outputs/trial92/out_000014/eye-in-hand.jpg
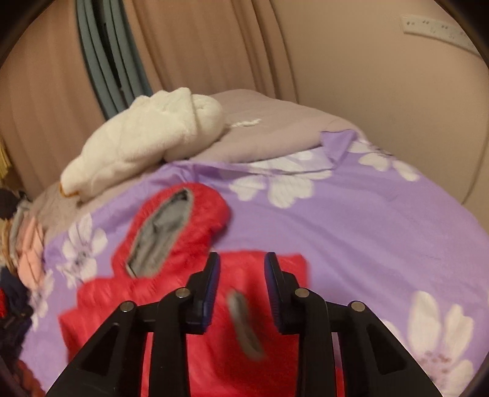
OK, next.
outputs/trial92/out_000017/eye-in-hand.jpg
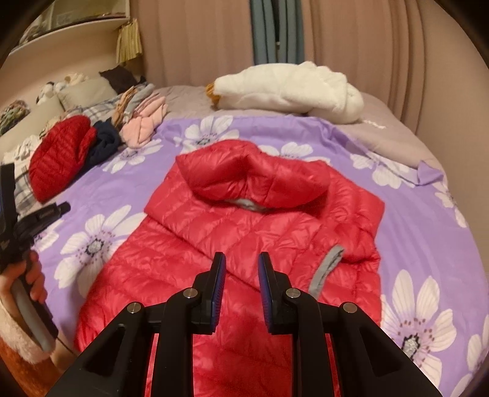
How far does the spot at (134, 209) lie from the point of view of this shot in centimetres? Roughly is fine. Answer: 36 cm
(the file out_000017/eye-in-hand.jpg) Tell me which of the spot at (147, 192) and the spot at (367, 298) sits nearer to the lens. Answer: the spot at (367, 298)
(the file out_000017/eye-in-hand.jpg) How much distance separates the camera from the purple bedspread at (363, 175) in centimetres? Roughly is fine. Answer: 39 cm
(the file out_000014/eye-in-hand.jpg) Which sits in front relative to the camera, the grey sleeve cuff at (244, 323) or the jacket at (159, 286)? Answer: the grey sleeve cuff
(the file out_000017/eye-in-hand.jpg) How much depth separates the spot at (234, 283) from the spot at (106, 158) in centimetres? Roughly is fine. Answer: 37 cm
